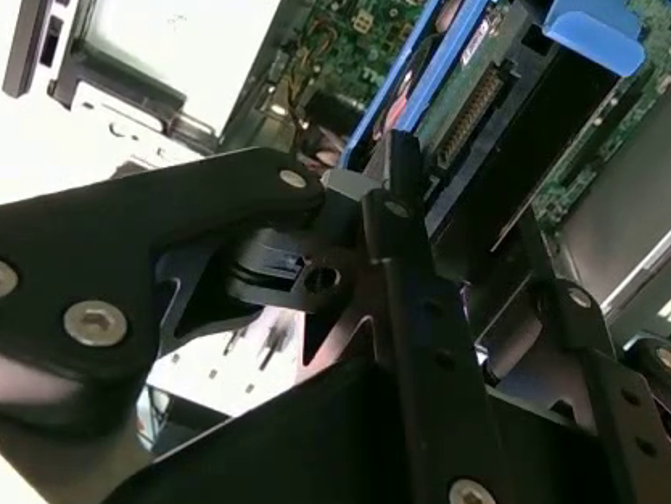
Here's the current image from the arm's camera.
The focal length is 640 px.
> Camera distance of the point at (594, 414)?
3.5 inches
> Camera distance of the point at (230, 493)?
2.5 inches
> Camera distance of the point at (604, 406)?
3.5 inches
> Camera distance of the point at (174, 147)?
12.9 inches
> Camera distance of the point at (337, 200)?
4.6 inches
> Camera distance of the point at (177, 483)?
2.5 inches
